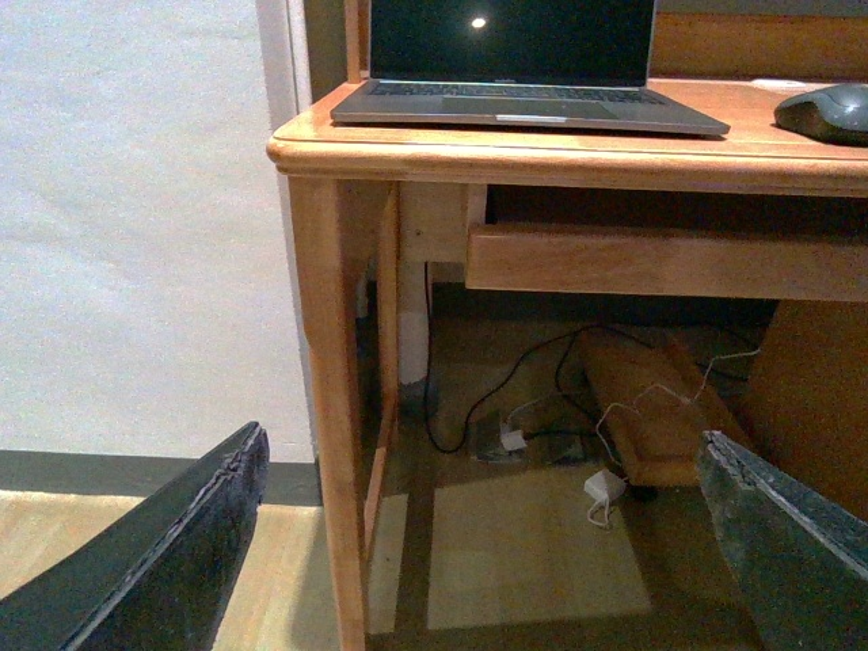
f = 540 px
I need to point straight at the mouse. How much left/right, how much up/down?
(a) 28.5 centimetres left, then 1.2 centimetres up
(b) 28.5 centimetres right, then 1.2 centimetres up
(b)
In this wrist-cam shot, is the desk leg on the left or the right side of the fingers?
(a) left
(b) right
(a)
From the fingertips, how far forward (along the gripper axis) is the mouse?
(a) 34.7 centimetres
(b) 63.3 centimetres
(a)
